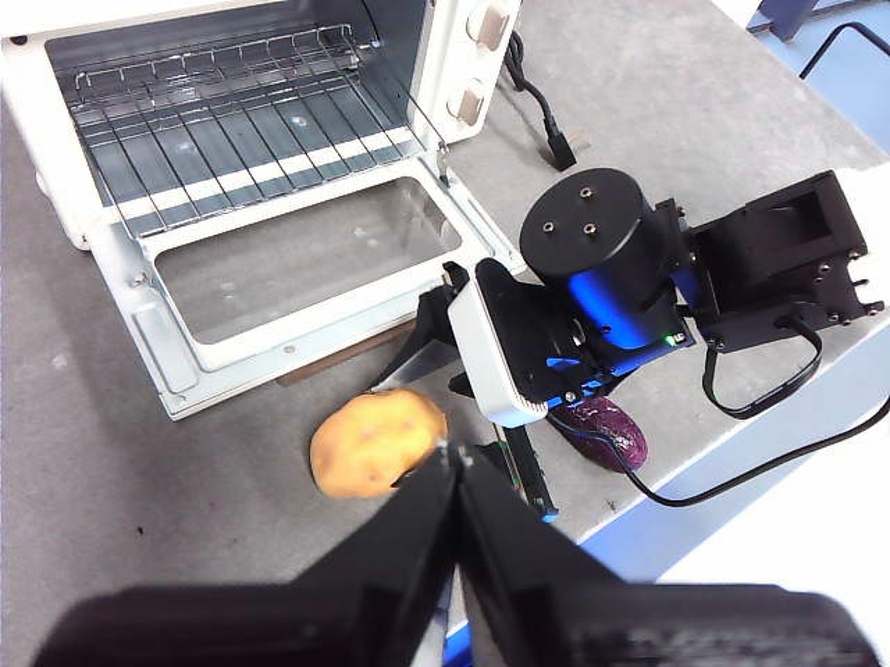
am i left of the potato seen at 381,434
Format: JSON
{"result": false}
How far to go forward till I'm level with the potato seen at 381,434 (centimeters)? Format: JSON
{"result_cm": 25.4}
